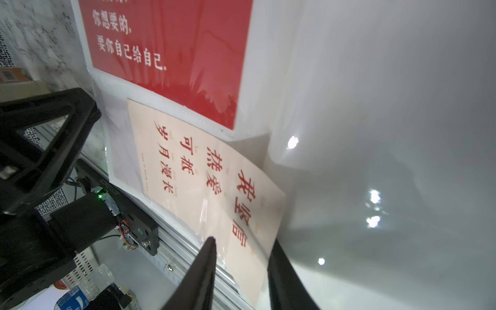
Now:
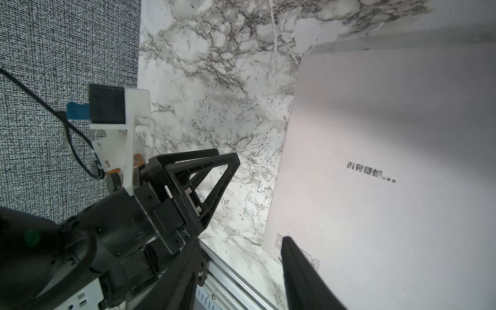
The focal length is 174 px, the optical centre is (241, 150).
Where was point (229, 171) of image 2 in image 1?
moved
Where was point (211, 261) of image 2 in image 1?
[159, 228]
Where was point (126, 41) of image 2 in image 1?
out of view
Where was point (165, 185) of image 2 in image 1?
moved
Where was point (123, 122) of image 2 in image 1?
moved
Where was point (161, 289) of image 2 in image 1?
on the gripper
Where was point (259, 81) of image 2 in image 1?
out of view
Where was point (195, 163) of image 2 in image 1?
moved
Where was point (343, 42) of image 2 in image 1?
out of view
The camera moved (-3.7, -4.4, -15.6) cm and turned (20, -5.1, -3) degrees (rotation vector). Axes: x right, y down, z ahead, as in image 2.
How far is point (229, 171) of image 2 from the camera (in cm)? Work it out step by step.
Match in image 1: it moved, so can't triangulate
Depth ≈ 18.4 cm
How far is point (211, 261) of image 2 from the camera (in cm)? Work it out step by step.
Match in image 1: (159, 228)
Lens distortion: small, but non-square pixels can throw off triangulation
Depth ≈ 35.5 cm
